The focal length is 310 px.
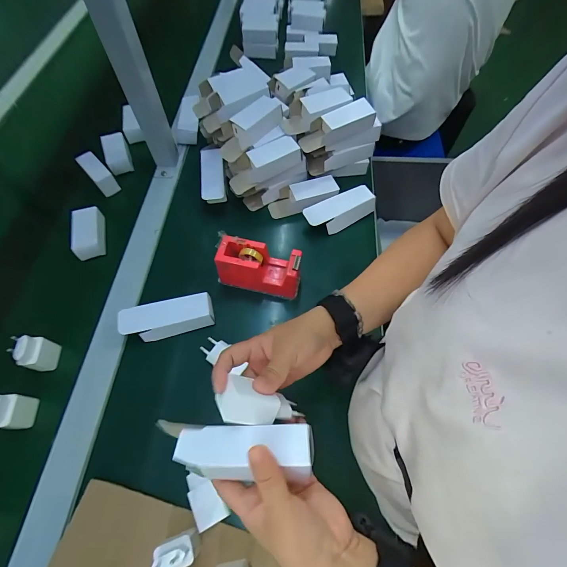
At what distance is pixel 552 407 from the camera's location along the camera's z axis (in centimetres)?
14.7

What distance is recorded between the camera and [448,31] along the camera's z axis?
860mm

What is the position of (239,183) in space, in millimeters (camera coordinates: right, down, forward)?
(-80, -180, 566)

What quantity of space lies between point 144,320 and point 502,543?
452 mm

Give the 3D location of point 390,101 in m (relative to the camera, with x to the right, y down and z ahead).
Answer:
(0.330, -0.561, 0.969)

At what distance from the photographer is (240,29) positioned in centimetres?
81.8

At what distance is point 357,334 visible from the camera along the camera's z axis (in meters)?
0.345

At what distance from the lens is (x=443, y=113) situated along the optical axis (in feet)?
3.355

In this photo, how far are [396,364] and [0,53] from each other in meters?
1.055

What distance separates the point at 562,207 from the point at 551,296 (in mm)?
47

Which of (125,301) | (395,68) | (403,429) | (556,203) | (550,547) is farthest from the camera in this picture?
(395,68)

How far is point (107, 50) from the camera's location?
0.482 m

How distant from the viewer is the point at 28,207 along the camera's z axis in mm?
843

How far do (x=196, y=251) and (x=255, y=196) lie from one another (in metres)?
0.169

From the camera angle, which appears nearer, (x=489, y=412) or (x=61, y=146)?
(x=489, y=412)

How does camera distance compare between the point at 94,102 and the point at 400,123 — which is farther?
the point at 400,123

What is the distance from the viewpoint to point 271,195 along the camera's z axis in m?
0.616

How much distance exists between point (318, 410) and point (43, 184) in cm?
86.7

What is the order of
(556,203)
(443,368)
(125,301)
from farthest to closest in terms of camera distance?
(125,301) → (443,368) → (556,203)

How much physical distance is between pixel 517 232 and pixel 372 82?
103.1 cm

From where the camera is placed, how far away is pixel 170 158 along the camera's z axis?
0.656 meters

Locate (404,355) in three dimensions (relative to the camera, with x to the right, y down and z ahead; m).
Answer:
(0.099, 0.059, 0.256)

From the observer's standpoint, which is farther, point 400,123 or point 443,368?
point 400,123
